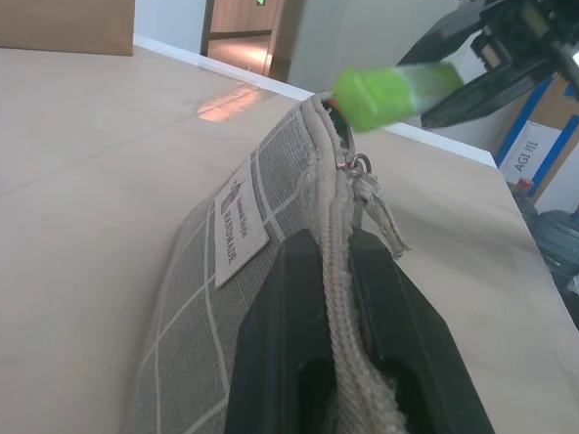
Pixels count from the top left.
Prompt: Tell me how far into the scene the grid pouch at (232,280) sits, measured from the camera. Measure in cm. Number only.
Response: 12.7

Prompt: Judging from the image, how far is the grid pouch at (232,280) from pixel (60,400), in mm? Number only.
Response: 86

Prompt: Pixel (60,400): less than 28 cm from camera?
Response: Yes

